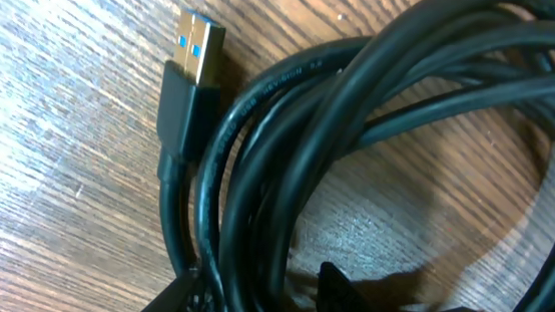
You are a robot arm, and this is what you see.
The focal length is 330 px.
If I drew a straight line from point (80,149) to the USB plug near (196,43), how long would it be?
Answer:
1.7 inches.
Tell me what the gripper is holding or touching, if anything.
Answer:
A black cable, it appears
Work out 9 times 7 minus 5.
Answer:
58
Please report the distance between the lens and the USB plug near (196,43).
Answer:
2.7 inches.
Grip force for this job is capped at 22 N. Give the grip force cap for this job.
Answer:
22 N
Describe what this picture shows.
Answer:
A coiled black cable with a USB plug lies on a brown wood-grain surface, with dark gripper tips at the bottom edge.
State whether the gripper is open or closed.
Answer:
Unclear from this view
